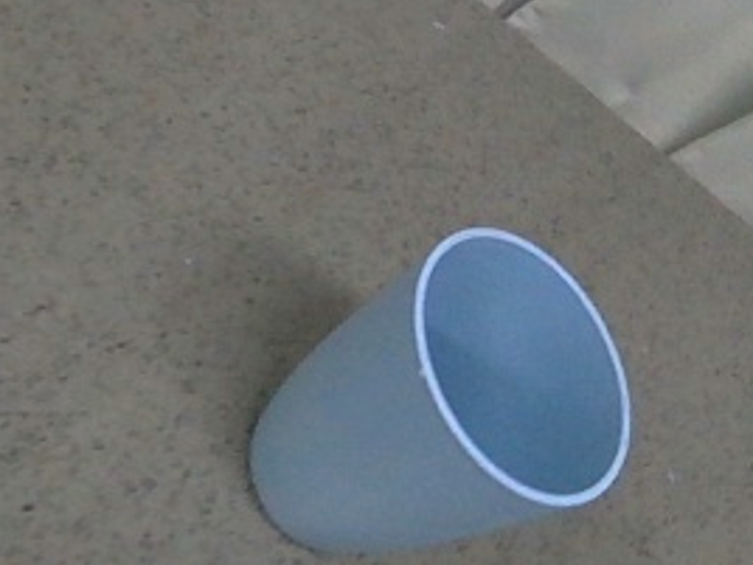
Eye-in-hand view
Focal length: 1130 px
**Question:** How much does the blue cup measure along its longest side? Answer in a sentence.
**Answer:** Measured along its longest side, the blue cup is about 11.4cm.

**Question:** What width must the gripper clear to close on the blue cup? Answer in a sentence.
**Answer:** A grasp on the blue cup requires a jaw opening of about 7.1cm.

**Question:** If I'm looking through this camera, how far away is the blue cup? Answer in a sentence.
**Answer:** The blue cup has a depth from the camera of 28.3cm.

